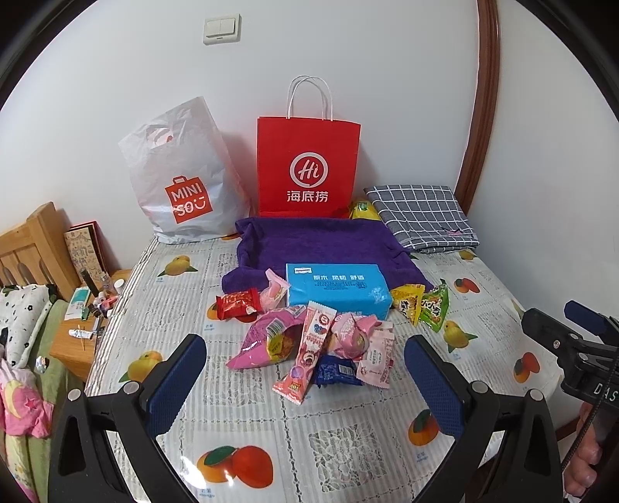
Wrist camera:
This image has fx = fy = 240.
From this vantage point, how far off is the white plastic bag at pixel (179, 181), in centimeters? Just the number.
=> 42.2
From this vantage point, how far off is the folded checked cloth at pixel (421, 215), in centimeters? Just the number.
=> 62.1
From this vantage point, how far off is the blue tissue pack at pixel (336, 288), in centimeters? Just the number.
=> 34.0
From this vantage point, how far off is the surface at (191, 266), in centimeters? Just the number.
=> 45.1
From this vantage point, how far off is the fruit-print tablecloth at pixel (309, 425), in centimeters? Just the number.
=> 23.3
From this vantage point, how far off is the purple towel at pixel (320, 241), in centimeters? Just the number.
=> 54.6
